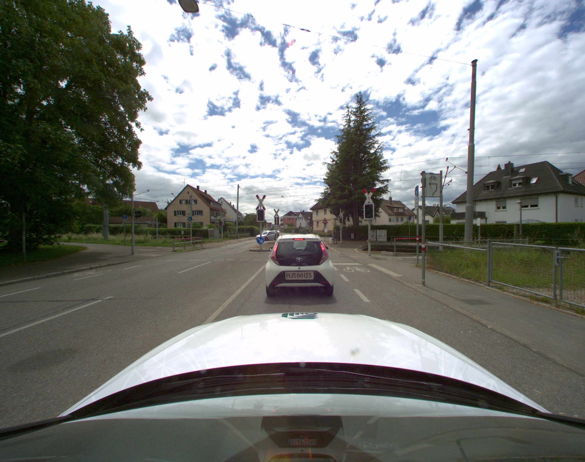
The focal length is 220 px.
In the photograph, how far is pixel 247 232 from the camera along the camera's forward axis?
54937 millimetres

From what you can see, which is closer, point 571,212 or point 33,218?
point 33,218

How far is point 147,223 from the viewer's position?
4618 centimetres

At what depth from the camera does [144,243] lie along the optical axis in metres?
22.0

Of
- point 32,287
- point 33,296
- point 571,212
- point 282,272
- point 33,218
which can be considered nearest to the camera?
point 282,272

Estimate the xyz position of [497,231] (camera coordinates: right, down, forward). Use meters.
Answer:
(19.98, 0.17, 21.78)

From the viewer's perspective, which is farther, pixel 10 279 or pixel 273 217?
pixel 273 217

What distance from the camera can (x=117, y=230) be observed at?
4221cm

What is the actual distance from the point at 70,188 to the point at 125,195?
656 cm

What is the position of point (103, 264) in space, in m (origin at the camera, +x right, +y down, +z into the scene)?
(-9.04, 1.63, 10.28)

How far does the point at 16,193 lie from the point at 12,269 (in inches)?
179

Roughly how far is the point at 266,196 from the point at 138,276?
11.2 m

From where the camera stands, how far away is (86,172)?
1010 centimetres

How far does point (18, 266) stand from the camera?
379 inches

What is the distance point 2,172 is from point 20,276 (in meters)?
3.74

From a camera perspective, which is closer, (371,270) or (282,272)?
(282,272)

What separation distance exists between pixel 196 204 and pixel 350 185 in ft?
135

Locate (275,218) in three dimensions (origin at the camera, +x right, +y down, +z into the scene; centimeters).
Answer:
(-292, -158, 3016)

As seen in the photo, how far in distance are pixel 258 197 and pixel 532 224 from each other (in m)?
25.7

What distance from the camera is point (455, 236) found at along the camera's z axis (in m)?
20.5

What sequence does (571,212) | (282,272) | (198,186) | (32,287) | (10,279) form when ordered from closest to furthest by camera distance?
1. (282,272)
2. (32,287)
3. (10,279)
4. (571,212)
5. (198,186)

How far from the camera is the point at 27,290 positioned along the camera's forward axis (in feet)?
20.5

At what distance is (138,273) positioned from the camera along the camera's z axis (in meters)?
8.43
